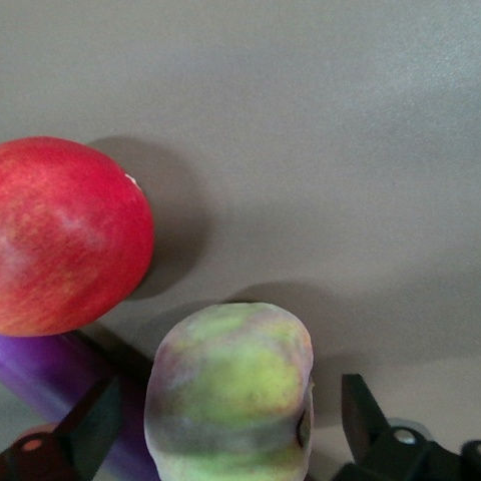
What is the current distance between the fingertips and the lumpy yellow-pink fruit at column 229, row 396? [m] Answer in JSON. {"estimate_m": 0.041}
